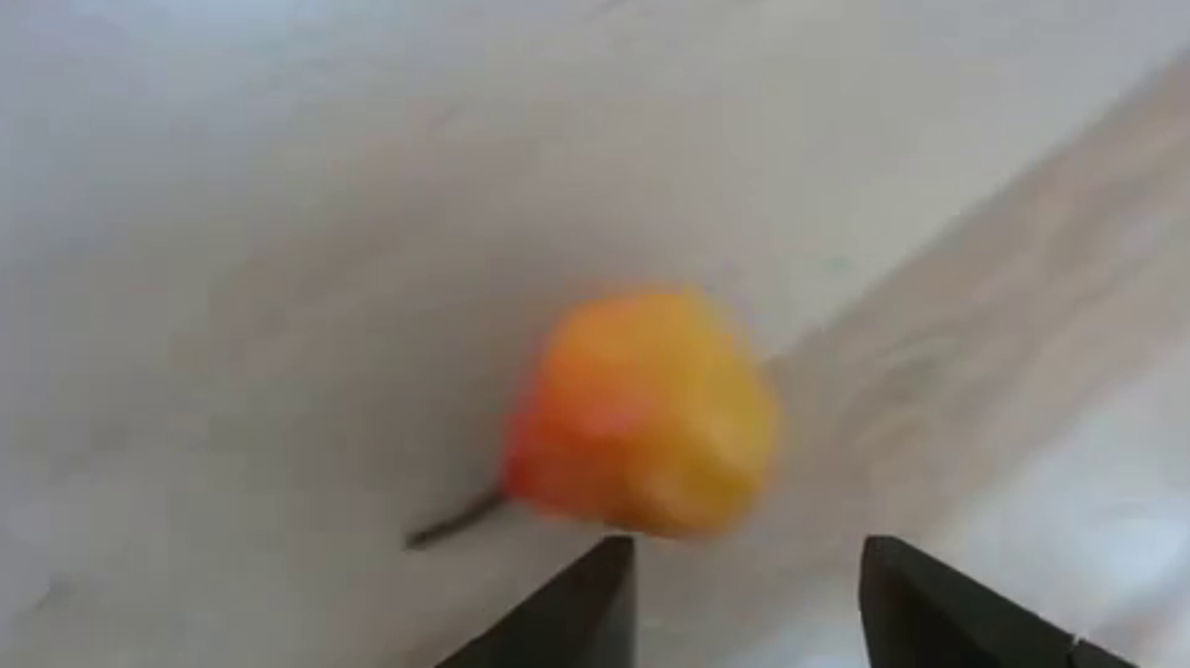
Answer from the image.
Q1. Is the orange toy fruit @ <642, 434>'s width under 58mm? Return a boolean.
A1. True

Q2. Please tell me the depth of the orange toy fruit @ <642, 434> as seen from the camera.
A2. About 3.9in.

